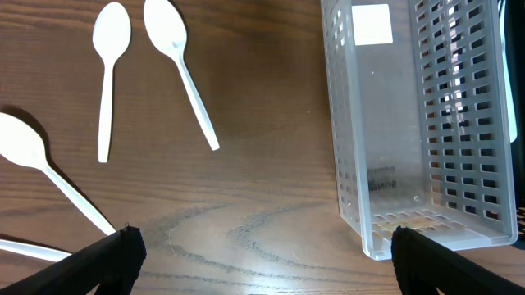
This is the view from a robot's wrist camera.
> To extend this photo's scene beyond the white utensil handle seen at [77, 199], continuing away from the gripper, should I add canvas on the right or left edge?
left
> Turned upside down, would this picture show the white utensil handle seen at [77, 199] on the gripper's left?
no
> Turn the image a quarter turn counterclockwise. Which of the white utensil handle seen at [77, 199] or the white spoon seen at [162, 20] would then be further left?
the white spoon
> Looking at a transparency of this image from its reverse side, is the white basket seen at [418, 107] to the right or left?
left
